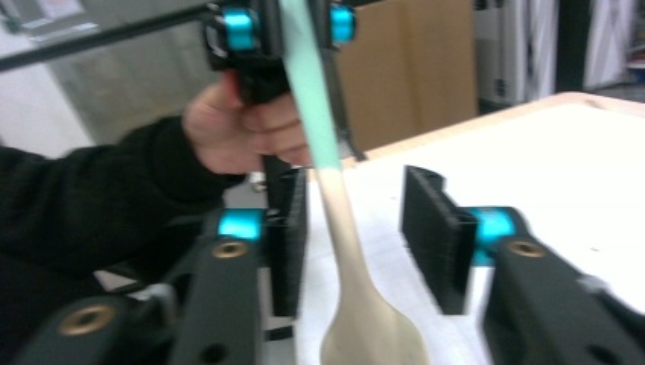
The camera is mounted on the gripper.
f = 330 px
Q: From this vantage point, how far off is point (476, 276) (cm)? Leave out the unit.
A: 28.1
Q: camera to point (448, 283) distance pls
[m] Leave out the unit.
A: 0.081
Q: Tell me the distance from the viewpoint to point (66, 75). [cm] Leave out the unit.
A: 182.4
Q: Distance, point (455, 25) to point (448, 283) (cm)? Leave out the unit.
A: 199.5
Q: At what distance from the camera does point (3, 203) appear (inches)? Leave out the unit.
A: 12.4
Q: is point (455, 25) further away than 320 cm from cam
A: No.
